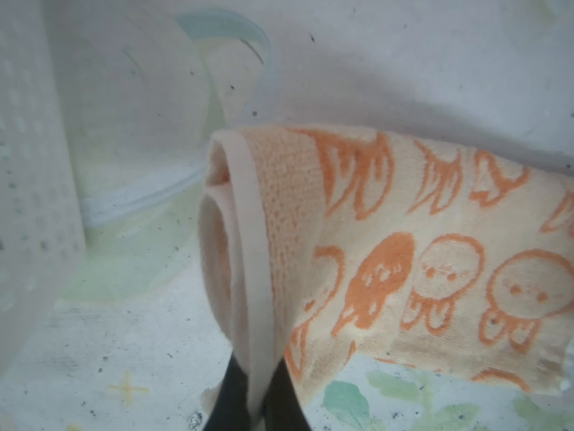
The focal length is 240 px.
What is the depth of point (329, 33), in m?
0.14
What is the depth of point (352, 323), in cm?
14.5
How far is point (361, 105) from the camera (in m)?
0.15
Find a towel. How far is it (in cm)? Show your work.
Position in the image: (422, 253)
Edge pixels: (399, 134), (414, 367)
Size in the image = √((414 - 399)² + (367 - 134)²) = 233 px
Physical size ≈ 14.3 cm
Depth = focal length × physical size / size in the image = 240 × 14.3 / 233 = 14.7 cm
